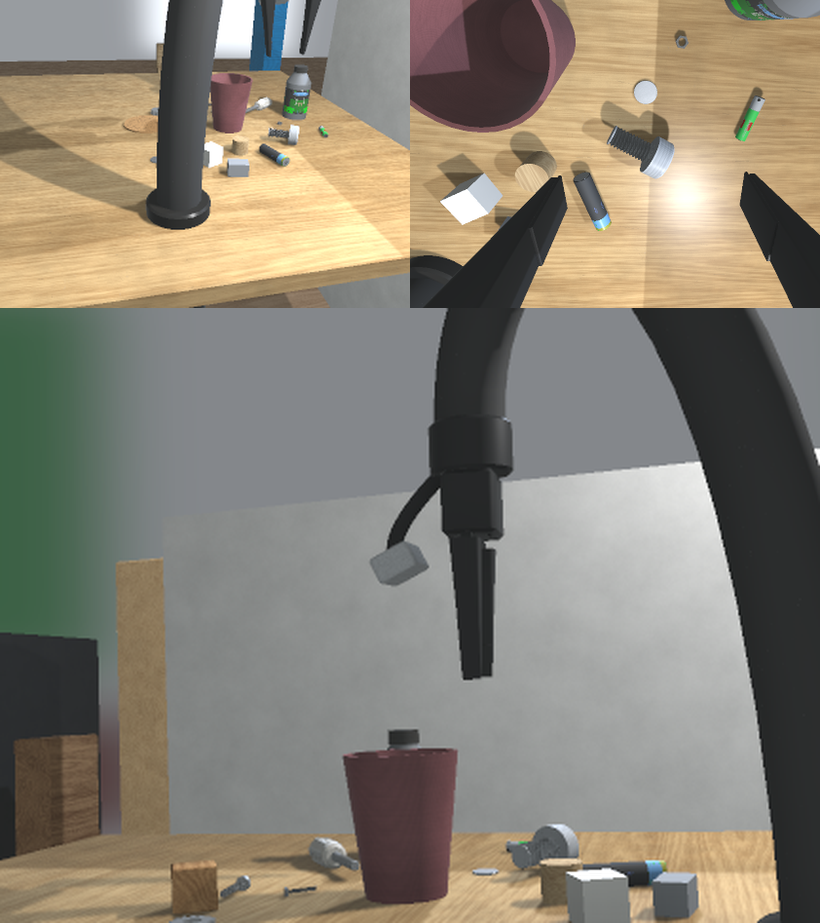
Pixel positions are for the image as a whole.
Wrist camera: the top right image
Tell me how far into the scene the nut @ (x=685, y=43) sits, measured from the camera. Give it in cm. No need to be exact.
22

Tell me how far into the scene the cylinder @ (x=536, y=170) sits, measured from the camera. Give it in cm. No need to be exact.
26

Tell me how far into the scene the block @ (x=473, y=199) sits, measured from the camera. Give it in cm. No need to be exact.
28

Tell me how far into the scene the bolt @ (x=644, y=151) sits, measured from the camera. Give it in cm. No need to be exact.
25

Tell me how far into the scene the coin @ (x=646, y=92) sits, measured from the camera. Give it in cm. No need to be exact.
25

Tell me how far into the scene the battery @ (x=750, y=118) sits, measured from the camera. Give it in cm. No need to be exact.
24

